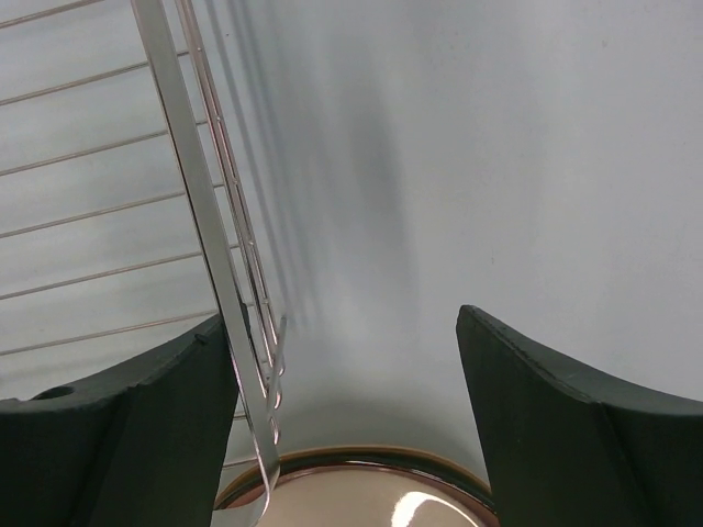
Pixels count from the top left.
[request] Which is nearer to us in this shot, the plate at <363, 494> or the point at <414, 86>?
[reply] the point at <414, 86>
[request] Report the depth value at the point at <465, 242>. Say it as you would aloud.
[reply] nine inches
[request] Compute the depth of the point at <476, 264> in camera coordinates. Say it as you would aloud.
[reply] nine inches
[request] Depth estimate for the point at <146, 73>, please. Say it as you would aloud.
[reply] nine inches
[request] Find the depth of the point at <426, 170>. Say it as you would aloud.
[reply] nine inches
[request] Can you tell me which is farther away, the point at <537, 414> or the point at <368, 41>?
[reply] the point at <368, 41>
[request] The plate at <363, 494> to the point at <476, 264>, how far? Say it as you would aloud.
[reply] six inches
